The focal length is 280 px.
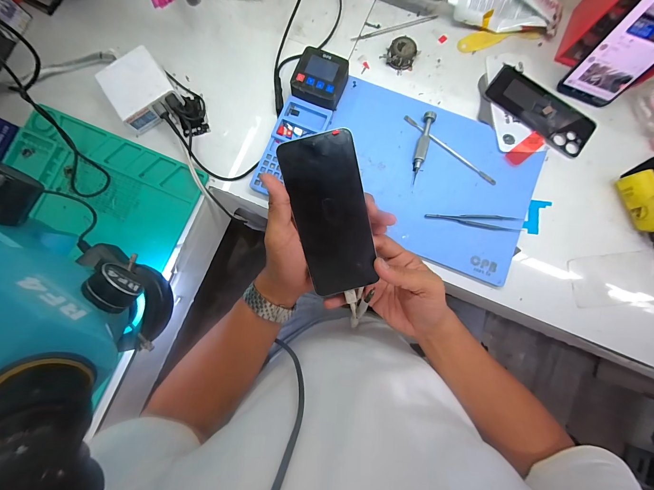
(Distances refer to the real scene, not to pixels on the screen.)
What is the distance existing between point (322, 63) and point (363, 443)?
45.1 cm

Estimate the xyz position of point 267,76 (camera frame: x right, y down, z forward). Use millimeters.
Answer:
(-92, -260, 431)

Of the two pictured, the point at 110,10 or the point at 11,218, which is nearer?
the point at 11,218

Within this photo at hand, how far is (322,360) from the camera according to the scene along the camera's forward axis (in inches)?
13.10

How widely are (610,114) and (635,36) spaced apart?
0.10m

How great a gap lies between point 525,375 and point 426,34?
1214mm

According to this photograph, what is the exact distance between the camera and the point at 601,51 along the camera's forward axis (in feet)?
1.22

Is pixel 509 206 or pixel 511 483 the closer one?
pixel 511 483

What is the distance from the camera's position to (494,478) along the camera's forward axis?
21.9 centimetres

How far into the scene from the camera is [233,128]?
0.43m

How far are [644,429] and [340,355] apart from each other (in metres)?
1.43

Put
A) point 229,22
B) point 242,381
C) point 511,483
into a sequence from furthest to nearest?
point 229,22 > point 242,381 > point 511,483

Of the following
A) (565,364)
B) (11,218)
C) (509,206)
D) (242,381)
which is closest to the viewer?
(11,218)

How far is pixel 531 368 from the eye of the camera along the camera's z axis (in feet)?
3.53

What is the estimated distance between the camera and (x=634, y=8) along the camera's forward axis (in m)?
0.33

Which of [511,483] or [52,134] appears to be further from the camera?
[52,134]

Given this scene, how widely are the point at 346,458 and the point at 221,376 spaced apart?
186mm

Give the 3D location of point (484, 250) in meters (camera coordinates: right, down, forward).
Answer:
(0.218, 0.008, 0.386)

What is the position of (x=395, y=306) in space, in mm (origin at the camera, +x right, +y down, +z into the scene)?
(83, 75, 341)

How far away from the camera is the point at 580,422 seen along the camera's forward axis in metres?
1.05

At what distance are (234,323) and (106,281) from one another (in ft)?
0.53

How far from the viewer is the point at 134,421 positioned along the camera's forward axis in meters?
0.30

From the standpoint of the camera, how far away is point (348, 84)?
42.3cm
